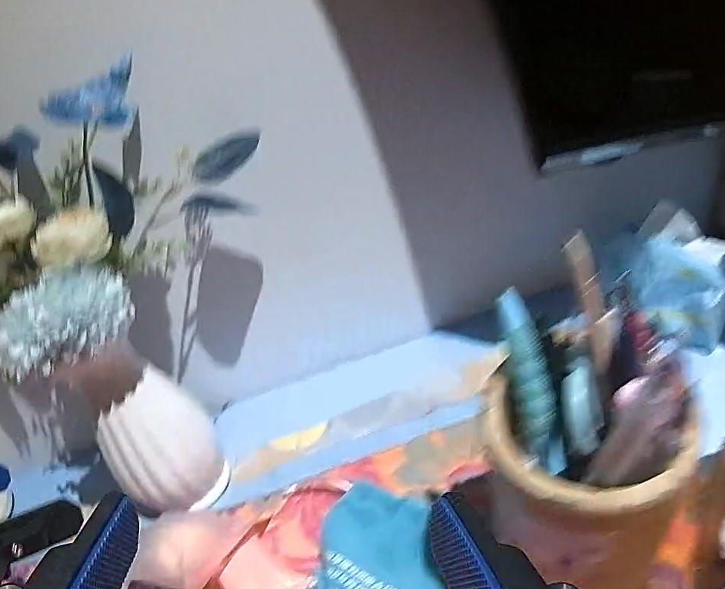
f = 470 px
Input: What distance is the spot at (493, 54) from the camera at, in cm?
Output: 35.2 centimeters.
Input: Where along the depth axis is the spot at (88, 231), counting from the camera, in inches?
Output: 9.9 inches.
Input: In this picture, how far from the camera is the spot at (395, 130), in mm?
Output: 375 millimeters.
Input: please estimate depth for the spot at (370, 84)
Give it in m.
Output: 0.356 meters.
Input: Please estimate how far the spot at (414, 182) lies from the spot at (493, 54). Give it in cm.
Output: 13.6 centimeters.
